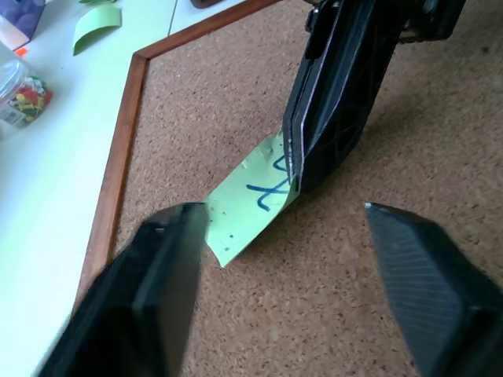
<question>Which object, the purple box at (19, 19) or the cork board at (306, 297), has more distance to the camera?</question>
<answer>the purple box</answer>
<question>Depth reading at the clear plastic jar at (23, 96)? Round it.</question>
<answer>around 31 centimeters</answer>
